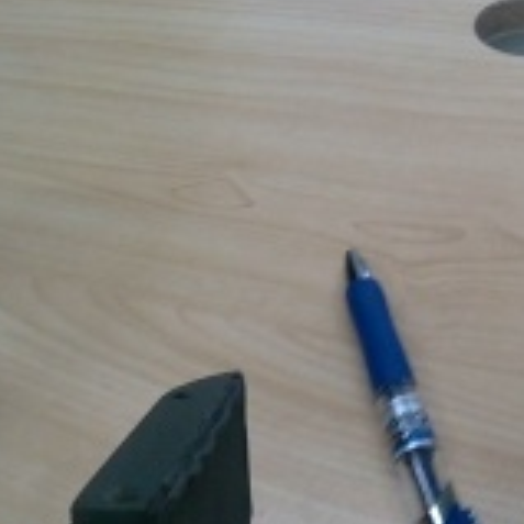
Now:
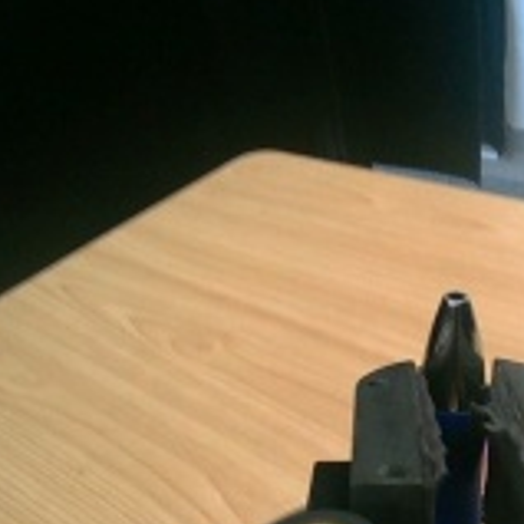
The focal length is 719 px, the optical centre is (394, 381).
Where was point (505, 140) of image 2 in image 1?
out of view
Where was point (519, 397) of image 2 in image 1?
on the gripper
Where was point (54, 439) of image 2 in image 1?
out of view
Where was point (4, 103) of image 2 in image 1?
out of view
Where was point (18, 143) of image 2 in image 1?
out of view
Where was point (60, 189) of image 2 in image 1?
out of view
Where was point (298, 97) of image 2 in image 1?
out of view
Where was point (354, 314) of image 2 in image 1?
out of view
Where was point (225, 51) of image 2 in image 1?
out of view
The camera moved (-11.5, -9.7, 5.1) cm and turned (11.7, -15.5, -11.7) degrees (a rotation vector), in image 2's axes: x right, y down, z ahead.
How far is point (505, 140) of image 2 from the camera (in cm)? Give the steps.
In image 1: out of view, so can't triangulate
Depth by eye: about 189.0 cm
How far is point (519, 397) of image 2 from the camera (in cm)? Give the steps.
In image 1: it moves with the camera, so can't triangulate
Depth by eye: about 9.3 cm
